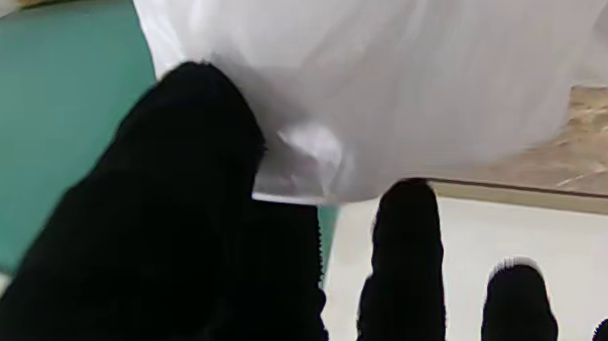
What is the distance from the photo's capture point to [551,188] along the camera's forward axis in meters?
0.44

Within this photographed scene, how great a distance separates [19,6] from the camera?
0.35 meters

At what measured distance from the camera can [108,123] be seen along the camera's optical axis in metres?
0.25

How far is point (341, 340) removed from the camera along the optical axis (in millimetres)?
592

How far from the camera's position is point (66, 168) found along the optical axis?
252 millimetres

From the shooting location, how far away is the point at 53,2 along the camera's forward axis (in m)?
0.33

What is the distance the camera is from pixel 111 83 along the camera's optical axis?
0.862 feet

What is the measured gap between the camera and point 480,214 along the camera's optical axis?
21.56 inches

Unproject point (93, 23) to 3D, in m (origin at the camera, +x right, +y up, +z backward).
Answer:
(-0.107, 0.076, -0.292)

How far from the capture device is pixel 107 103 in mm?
258

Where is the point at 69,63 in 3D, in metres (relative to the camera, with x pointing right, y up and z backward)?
(-0.116, 0.054, -0.287)
